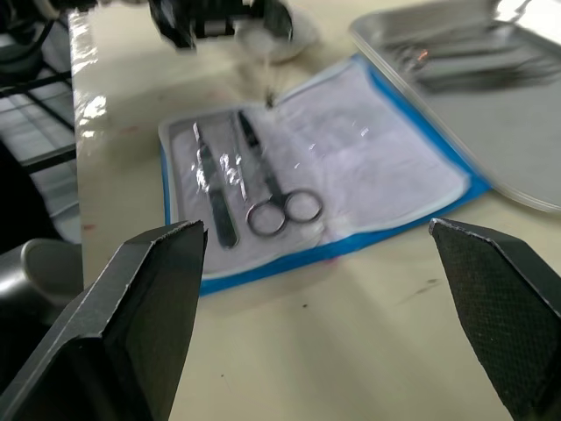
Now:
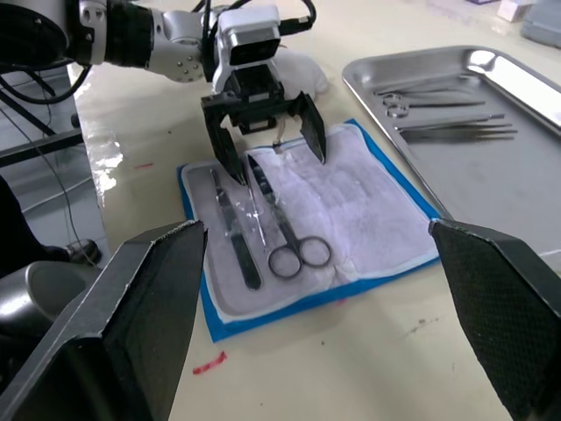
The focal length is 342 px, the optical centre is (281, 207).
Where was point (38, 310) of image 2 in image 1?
[32, 287]
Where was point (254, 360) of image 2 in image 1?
[221, 325]
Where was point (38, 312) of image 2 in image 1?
[32, 289]
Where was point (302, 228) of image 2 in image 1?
[290, 181]
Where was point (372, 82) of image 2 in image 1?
[385, 37]
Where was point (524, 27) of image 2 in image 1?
out of view
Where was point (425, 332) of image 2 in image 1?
[435, 294]
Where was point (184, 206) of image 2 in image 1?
[163, 164]
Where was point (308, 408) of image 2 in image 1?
[281, 381]
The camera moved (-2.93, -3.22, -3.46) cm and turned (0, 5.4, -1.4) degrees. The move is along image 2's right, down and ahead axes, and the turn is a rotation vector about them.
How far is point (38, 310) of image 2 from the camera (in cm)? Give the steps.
Same point in image 1: (32, 287)
Lens distortion: small
Corrected for the turn = (32, 287) rotated by (0, -5.4, 1.4) degrees = (-23, 286)
Parallax in x = -23 - 38 = -61 px
Pixels from centre = -23 - 281 = -304 px
Depth = (focal length * move right - pixels from centre * move ahead) / parallax = (342 * (-2.93) - (-304) * (-3.46)) / (-61) = (-1002.06 - 1051.84) / (-61) = -2053.9 / (-61) = 33.7 cm
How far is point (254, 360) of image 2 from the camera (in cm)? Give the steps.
Same point in image 1: (221, 325)
Lens distortion: small
Corrected for the turn = (221, 325) rotated by (0, -5.4, 1.4) degrees = (184, 326)
Parallax in x = 184 - 254 = -70 px
Pixels from centre = 184 - 281 = -97 px
Depth = (focal length * move right - pixels from centre * move ahead) / parallax = (342 * (-2.93) - (-97) * (-3.46)) / (-70) = (-1002.06 - 335.62) / (-70) = -1337.68 / (-70) = 19.1 cm
